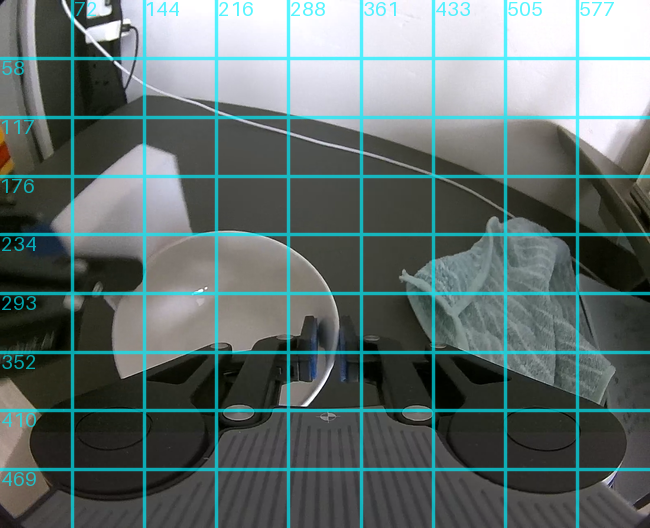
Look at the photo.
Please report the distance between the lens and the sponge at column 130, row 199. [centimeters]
11.8
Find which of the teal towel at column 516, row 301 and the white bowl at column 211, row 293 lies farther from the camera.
teal towel
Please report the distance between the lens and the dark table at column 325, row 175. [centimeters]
32.4
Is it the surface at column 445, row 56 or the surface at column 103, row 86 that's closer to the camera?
surface at column 445, row 56
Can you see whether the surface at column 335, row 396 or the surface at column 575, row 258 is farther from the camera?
surface at column 575, row 258
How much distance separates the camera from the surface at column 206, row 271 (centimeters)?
15.7
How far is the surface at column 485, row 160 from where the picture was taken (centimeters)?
38.6
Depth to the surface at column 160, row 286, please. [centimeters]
13.7
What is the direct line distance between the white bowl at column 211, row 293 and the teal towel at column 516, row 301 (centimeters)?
24.4
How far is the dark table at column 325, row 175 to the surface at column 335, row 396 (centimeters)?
23.8
